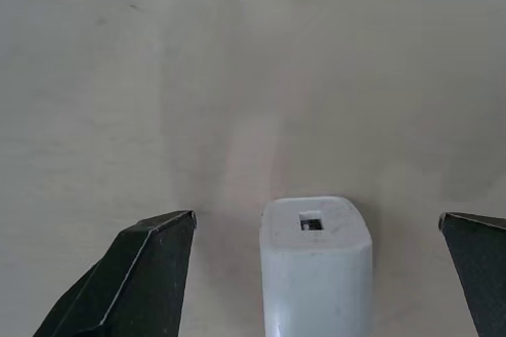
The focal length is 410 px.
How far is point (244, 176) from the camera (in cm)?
10.9
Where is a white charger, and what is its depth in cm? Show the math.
Position in the image: (314, 239)
Endpoints: (264, 307), (371, 307)
Size in the image = 371 - 264 = 107 px
Actual size: about 2.5 cm
Distance from the camera = focal length * actual size / size in the image = 410 * 2.5 / 107 = 9.6 cm
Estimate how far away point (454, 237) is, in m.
0.10
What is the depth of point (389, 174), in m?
0.11
